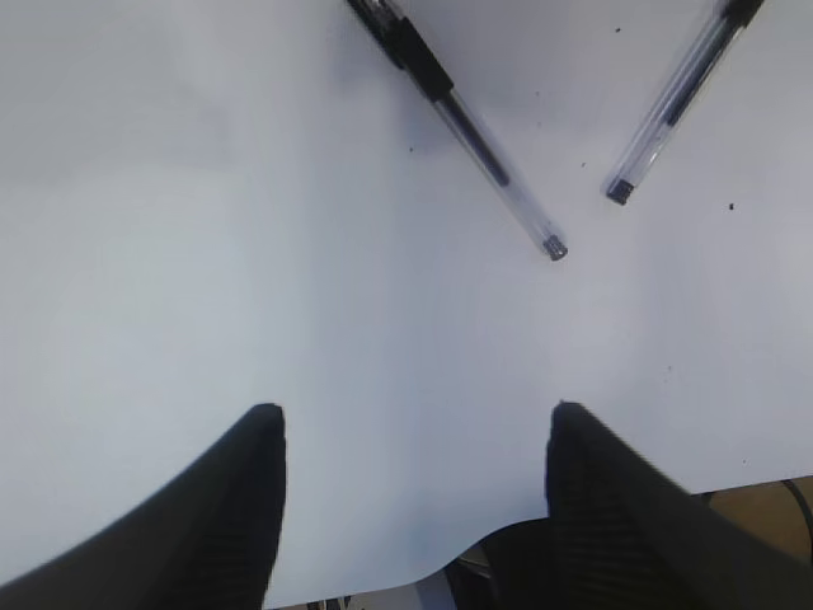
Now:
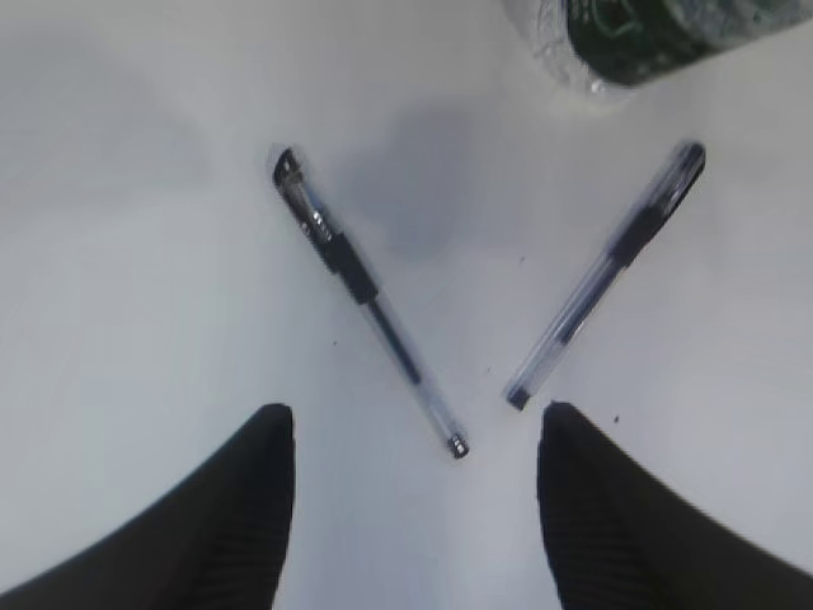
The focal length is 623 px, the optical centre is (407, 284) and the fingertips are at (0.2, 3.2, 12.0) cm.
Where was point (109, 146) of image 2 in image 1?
out of view
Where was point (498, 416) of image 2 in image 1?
[598, 210]
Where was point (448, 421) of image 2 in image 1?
[542, 223]
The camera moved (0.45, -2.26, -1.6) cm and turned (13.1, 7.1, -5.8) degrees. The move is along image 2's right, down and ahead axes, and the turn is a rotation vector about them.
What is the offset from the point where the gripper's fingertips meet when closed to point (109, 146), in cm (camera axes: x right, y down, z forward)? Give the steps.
Same point in image 1: out of view, so can't triangulate
Depth ≈ 23.8 cm
Right of the camera ≈ -11.2 cm
Down from the camera ≈ -5.2 cm
Offset = (right, down, depth) - fingertips = (-11.2, -5.2, 23.8) - (0.2, 3.2, 12.0) = (-11.4, -8.4, 11.8) cm
Between the fingers? no
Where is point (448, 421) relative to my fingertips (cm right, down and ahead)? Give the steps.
Same point in image 1: (542, 223)
Lens distortion: small
With the camera's turn undone = (542, 223) rotated by (-13.1, -7.1, 5.8) degrees = (461, 376)
Parallax in y = 376 - 421 = -45 px
Pixels from centre = 376 - 284 = 92 px
Depth = (focal length * move down - pixels from centre * move ahead) / parallax = (623 * (-2.26) - 92 * (-1.6)) / (-45) = (-1407.98 - (-147.2)) / (-45) = -1260.78 / (-45) = 28.0 cm
Right of the camera = (x - centre x) * depth / focal length = (448 - 407) * 28.0 / 623 = 1.8 cm
Down from the camera = (y - centre y) * depth / focal length = (421 - 284) * 28.0 / 623 = 6.2 cm
Offset = (right, down, depth) - fingertips = (1.8, 6.2, 28.0) - (0.2, 3.2, 12.0) = (1.6, 3.0, 16.0) cm
Between the fingers? no
